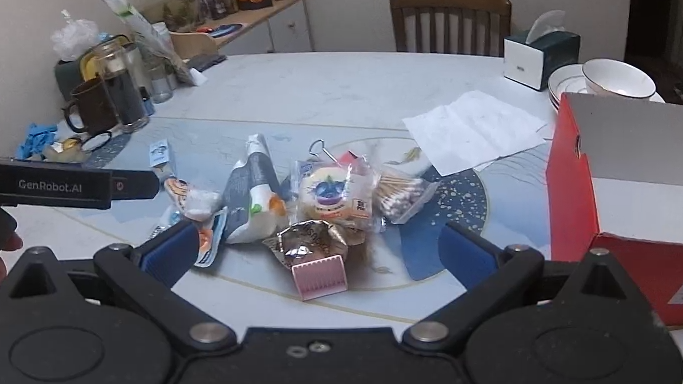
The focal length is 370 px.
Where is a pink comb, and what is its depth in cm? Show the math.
Position in the image: (318, 278)
Edges: (295, 284), (345, 271)
Apparent size = sqrt((345 - 295)**2 + (284 - 271)**2) = 52 px
Actual size ~ 4.4 cm
Distance = focal length * actual size / apparent size = 370 * 4.4 / 52 = 31.3 cm
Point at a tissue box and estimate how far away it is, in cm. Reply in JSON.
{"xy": [529, 66], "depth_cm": 55.4}
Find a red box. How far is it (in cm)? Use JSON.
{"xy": [638, 174], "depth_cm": 32.9}
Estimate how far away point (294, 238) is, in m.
0.309
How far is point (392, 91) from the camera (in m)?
0.635
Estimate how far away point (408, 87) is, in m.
0.641
